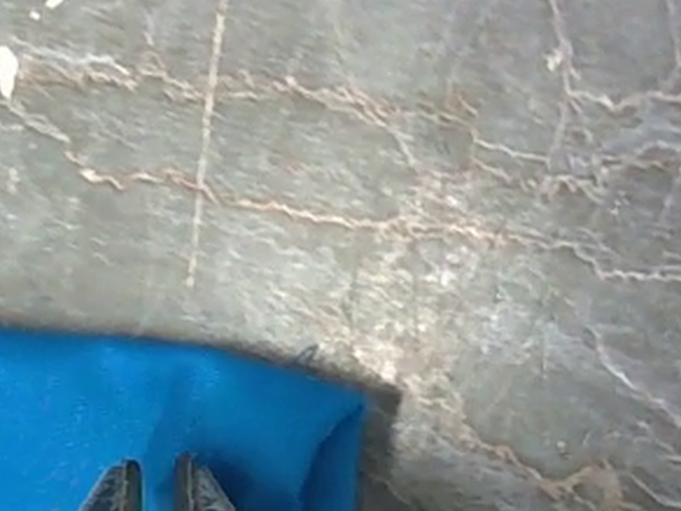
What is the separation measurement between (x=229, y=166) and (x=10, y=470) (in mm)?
64

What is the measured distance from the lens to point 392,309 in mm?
141

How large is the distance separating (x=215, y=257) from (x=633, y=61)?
0.062m

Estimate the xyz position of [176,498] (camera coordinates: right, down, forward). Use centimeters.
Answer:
(-2.3, 3.4, 13.7)

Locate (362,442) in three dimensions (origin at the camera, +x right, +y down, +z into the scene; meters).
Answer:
(0.003, 0.026, 0.143)

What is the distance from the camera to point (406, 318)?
0.140 meters

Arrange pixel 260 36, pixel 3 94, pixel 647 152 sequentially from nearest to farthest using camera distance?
pixel 647 152 < pixel 260 36 < pixel 3 94

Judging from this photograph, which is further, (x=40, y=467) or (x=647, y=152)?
(x=40, y=467)

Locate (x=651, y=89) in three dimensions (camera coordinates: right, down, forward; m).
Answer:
(0.036, -0.019, 0.129)

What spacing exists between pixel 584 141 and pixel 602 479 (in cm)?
4.2

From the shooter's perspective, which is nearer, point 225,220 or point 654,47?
point 654,47

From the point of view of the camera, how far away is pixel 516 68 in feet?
0.446

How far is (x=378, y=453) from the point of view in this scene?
0.464 feet

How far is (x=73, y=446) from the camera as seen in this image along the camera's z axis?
15.8 cm

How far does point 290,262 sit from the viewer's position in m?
0.148

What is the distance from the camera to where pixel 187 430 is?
0.488ft

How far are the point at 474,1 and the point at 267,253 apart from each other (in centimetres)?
4.4

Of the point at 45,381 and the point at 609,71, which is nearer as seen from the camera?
the point at 609,71

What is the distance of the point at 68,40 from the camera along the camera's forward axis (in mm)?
166

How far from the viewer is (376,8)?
0.144 metres

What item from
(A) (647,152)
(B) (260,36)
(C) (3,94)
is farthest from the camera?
(C) (3,94)

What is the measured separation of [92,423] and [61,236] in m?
0.032
